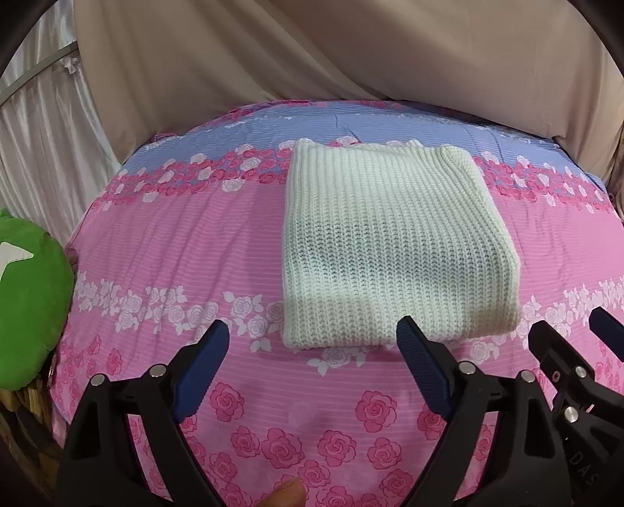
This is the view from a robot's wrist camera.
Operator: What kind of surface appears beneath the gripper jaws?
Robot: The surface is covered with fabric bearing a floral pattern.
Operator: what is distance between the point at (311,370) and the cream knitted sweater at (394,246)
Give it in millimetres.
Robot: Approx. 134 millimetres.
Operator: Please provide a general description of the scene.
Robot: A pale knitted item lies on pink fabric patterned with roses, with a blue section toward the far side. Dark gripper jaws extend into the view from the bottom and the right, and a rounded green object is visible at the left edge. Beige fabric spans the background, with shiny pale fabric at the upper left.
Operator: Identify whichever of the pink floral bedspread at (176,250) and the point at (351,394) lies farther from the camera.
Robot: The pink floral bedspread at (176,250).
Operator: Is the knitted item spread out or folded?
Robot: The knitted item is folded into a compact, roughly rectangular shape.
